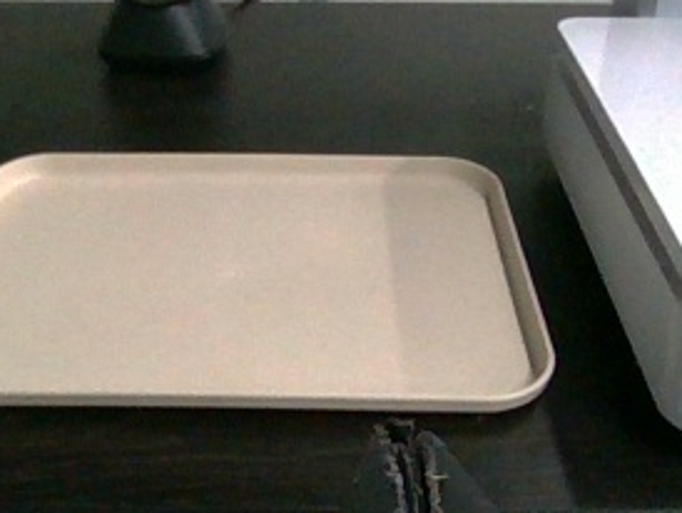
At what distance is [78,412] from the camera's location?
0.44m

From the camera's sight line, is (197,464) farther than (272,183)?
No

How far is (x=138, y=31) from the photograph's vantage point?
739 mm

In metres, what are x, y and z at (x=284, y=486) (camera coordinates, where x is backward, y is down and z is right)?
(-0.402, 0.092, -0.022)

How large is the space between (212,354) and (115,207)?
152 mm

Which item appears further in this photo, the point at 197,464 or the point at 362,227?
the point at 362,227

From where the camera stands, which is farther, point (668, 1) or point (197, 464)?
point (668, 1)

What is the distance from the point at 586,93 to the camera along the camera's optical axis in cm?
52.5

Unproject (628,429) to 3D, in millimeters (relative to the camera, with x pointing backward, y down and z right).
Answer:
(-429, 73, 122)

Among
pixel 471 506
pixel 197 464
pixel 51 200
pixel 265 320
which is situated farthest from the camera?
pixel 51 200

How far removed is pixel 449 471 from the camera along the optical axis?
0.295ft

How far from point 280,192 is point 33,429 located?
223 mm

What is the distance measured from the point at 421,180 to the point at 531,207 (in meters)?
0.07

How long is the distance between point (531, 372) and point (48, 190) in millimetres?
311

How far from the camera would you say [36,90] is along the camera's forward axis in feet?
2.35

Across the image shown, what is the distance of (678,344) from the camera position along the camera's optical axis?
0.39 metres

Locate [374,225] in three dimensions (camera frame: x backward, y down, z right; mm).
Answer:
(-565, -18, 19)

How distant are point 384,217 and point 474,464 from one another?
0.20 metres

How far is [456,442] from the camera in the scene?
42.2 cm

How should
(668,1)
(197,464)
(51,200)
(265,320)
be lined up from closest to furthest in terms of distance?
1. (197,464)
2. (265,320)
3. (51,200)
4. (668,1)

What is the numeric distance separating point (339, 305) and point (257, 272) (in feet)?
0.17

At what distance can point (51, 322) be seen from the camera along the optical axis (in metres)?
0.49

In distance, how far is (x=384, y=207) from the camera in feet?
1.90
